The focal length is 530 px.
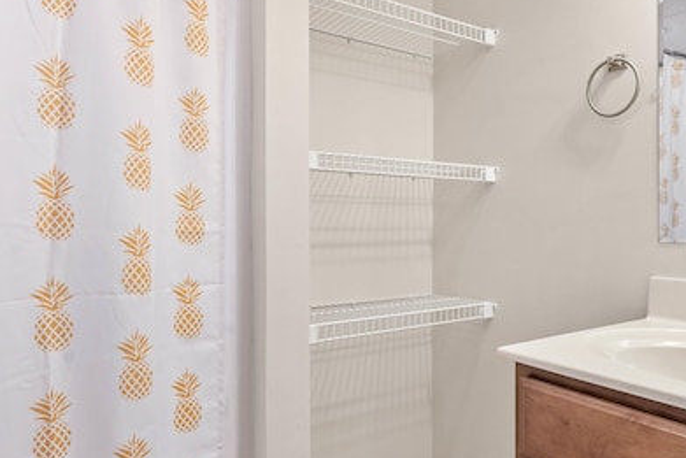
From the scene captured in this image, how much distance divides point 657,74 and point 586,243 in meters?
0.48

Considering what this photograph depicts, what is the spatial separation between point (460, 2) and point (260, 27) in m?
0.95

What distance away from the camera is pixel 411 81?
2039 mm

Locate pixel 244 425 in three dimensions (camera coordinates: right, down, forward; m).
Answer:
(-0.25, 0.51, 1.36)

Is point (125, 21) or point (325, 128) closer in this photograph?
point (125, 21)

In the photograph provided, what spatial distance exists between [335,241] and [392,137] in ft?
1.49

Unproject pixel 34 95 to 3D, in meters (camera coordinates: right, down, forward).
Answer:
(-0.59, -0.25, 1.08)

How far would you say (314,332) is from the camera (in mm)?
1415

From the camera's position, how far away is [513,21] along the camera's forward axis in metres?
1.77

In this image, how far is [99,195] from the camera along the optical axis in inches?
44.5

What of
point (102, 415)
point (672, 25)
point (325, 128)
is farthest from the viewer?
point (325, 128)

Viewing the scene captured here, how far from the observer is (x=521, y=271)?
1.71 metres

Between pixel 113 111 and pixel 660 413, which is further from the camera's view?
pixel 113 111

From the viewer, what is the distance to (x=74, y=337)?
110cm

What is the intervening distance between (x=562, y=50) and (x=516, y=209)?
51 centimetres

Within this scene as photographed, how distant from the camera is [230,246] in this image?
1.37 meters

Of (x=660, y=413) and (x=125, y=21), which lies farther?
(x=125, y=21)

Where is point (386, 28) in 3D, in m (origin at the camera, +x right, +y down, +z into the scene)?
(0.16, -0.70, 1.91)

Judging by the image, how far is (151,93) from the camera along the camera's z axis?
120 cm

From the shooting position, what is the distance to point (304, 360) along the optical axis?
1.38 meters

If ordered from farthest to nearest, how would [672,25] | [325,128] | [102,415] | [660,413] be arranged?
[325,128]
[672,25]
[102,415]
[660,413]

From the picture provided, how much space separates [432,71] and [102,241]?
1436mm

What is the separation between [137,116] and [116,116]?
0.14 feet
